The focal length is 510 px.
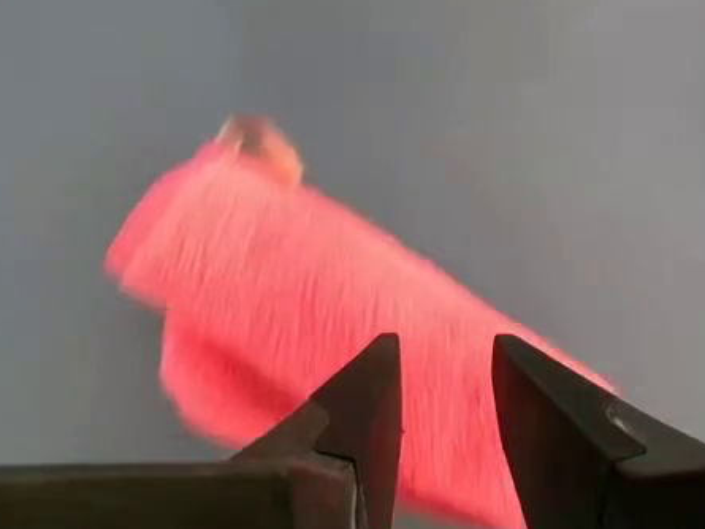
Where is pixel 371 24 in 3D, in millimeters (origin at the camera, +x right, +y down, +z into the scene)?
(8, -96, 206)

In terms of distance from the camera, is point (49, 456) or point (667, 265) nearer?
point (49, 456)

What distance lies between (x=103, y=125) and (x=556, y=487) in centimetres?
16.7

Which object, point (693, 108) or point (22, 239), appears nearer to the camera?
point (22, 239)

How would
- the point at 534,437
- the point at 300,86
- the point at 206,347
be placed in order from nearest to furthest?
1. the point at 534,437
2. the point at 206,347
3. the point at 300,86

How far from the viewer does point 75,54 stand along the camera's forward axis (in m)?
0.173

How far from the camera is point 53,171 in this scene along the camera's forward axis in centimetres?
16.5

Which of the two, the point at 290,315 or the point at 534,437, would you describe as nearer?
the point at 534,437

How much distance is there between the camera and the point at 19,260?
0.158 metres

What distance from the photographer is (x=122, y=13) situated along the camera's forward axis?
180mm

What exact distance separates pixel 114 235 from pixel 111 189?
15 mm

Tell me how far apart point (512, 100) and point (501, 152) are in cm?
2.6

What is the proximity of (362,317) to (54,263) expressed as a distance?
0.093 m

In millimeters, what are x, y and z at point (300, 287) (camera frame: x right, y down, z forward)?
(-14, 6, 146)

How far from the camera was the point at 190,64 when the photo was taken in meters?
0.183

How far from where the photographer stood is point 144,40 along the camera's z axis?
180 mm

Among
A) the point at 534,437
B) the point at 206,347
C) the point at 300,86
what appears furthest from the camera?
the point at 300,86

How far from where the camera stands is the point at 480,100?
0.699ft

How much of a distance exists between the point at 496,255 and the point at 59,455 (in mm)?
159

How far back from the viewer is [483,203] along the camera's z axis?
20.4 centimetres

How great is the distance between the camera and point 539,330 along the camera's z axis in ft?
0.656

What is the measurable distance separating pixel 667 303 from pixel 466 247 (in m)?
0.104

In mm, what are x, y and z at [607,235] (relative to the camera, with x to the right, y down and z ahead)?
(113, -13, 218)
